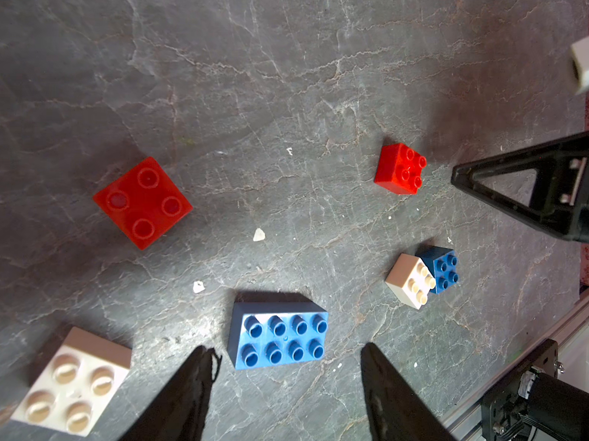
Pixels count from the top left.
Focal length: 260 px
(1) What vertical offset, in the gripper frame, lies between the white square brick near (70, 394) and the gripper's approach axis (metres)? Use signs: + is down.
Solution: +0.031
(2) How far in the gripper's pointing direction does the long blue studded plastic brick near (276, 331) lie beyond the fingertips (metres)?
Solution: 0.050
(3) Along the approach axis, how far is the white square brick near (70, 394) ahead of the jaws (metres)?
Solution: 0.005
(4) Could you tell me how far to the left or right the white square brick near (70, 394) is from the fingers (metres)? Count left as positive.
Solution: +0.097
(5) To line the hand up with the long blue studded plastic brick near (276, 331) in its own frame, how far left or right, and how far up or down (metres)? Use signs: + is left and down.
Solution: (+0.006, +0.047)
